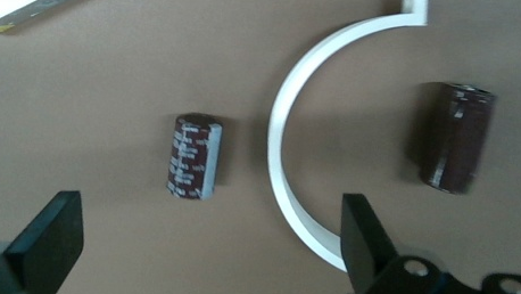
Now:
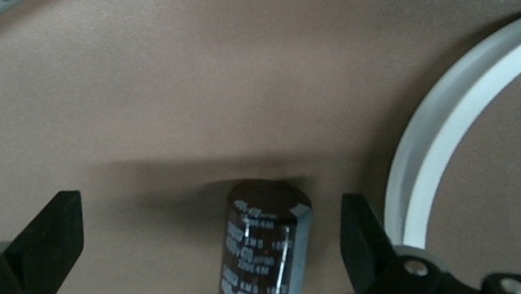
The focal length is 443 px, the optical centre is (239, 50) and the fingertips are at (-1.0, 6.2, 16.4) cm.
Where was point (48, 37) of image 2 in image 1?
[79, 23]
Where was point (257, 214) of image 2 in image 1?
[190, 125]
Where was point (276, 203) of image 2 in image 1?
[201, 120]
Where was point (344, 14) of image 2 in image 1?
[248, 19]
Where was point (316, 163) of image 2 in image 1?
[229, 103]
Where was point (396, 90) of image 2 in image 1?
[275, 64]
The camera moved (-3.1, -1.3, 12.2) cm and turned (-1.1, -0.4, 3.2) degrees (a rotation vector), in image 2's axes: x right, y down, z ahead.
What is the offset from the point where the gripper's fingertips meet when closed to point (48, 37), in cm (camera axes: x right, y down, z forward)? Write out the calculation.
Match in image 1: (79, 23)
Lens distortion: small
Corrected for the turn = (79, 23) rotated by (1.1, 0.4, -3.2) degrees = (81, 23)
Parallax in x = 81 - 48 = 33 px
Pixels from centre = 81 - 239 = -158 px
Depth = (focal length * move right - pixels from centre * move ahead) / parallax = (443 * (-3.1) - (-158) * 12.2) / 33 = (-1373.3 - (-1927.6)) / 33 = 554.3 / 33 = 16.8 cm
Right of the camera = (x - centre x) * depth / focal length = (48 - 239) * 16.8 / 443 = -7.2 cm
Down from the camera = (y - centre y) * depth / focal length = (37 - 50) * 16.8 / 443 = -0.5 cm
Offset = (right, down, depth) - fingertips = (-7.2, -0.5, 16.8) - (-1.0, 6.2, 16.4) = (-6.2, -6.7, 0.4) cm
Would closing now pinch that exact spot? no
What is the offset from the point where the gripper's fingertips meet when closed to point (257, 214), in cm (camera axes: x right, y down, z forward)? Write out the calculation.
Match in image 1: (190, 125)
Lens distortion: small
Corrected for the turn = (190, 125) rotated by (1.1, 0.4, -3.2) degrees = (197, 119)
Parallax in y = 119 - 214 = -95 px
Pixels from centre = 119 - 50 = 69 px
Depth = (focal length * move down - pixels from centre * move ahead) / parallax = (443 * (-1.3) - 69 * 12.2) / (-95) = (-575.9 - 841.8) / (-95) = -1417.7 / (-95) = 14.9 cm
Right of the camera = (x - centre x) * depth / focal length = (257 - 239) * 14.9 / 443 = 0.6 cm
Down from the camera = (y - centre y) * depth / focal length = (214 - 50) * 14.9 / 443 = 5.5 cm
Offset = (right, down, depth) - fingertips = (0.6, 5.5, 14.9) - (-1.0, 6.2, 16.4) = (1.6, -0.7, -1.5) cm
Would closing now pinch that exact spot? yes
